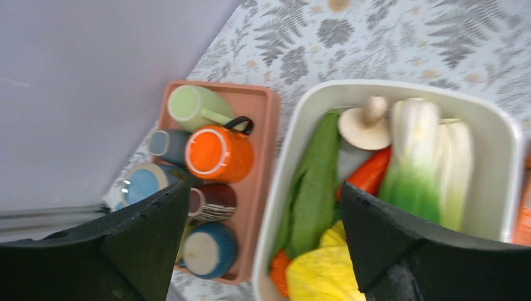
**Question:** If a curtain were drawn across the photo starting from the right edge, would the blue cup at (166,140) be hidden before the centre is?
**Answer:** No

**Question:** Turning the image 90 degrees clockwise, in which half would the blue cup land, top or bottom?
**Answer:** Top

